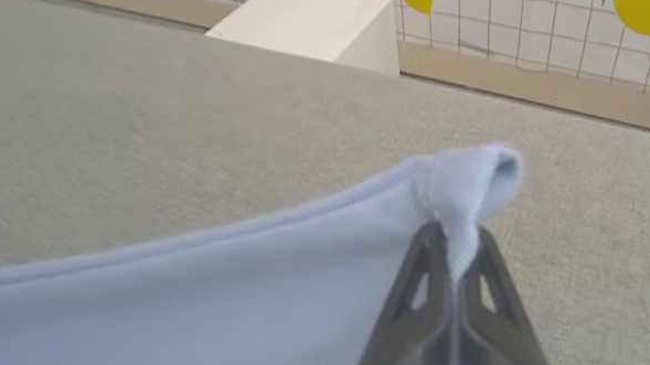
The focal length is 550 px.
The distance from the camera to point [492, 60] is eighty-three centimetres.
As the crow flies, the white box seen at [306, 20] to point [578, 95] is forty-three centimetres.
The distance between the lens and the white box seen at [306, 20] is eighty-five centimetres.
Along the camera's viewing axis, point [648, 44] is sixty-eight centimetres out.
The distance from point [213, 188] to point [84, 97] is thirteen centimetres.
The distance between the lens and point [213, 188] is twenty-nine centimetres.
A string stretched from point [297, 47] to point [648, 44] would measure forty-nine centimetres.
